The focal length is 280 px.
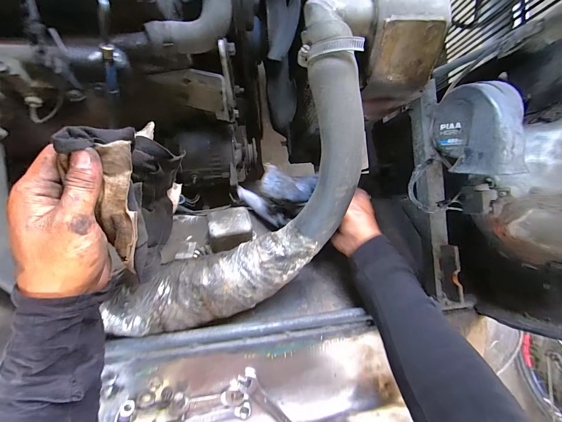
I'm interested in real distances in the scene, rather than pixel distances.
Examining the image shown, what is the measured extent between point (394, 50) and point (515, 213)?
0.717ft

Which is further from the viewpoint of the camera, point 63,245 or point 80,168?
point 80,168

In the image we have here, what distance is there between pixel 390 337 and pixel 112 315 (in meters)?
0.323

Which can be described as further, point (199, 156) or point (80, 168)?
point (199, 156)

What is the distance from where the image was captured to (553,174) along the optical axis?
0.275m

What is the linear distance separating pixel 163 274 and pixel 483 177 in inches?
15.82

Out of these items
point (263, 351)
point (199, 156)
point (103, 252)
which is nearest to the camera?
point (103, 252)

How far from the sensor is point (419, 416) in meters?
0.275

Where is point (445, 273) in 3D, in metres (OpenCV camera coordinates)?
(0.226, 0.086, 0.386)

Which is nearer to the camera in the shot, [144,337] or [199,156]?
[144,337]

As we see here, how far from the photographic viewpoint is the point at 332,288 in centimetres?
44.1

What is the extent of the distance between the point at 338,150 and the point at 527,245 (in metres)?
0.232

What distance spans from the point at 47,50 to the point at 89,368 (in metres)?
0.339

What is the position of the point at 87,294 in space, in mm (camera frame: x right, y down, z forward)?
(-150, 65, 218)

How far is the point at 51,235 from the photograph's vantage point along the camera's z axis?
0.649 ft

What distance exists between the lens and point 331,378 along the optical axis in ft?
1.239

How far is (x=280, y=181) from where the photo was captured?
1.525 ft

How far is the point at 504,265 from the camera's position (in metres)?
0.380

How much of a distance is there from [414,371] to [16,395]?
0.337 meters

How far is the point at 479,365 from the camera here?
27.2cm

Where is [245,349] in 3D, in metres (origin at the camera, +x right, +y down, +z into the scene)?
(-0.044, 0.172, 0.350)

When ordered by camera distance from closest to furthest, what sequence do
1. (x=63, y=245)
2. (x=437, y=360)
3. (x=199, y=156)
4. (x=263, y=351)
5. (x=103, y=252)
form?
1. (x=63, y=245)
2. (x=103, y=252)
3. (x=437, y=360)
4. (x=263, y=351)
5. (x=199, y=156)

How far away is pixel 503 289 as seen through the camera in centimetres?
38.4
